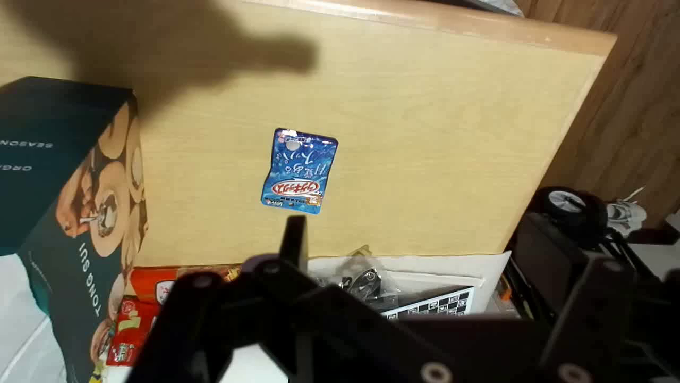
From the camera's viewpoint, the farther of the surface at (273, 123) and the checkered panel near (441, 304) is the checkered panel near (441, 304).
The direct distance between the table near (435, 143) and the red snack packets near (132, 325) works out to 53 centimeters.
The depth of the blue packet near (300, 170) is 53 centimeters.
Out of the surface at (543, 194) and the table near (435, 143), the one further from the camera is the surface at (543, 194).
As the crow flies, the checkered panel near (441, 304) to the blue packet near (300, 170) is 39 centimeters.
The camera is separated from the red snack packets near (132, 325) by 60 centimeters.
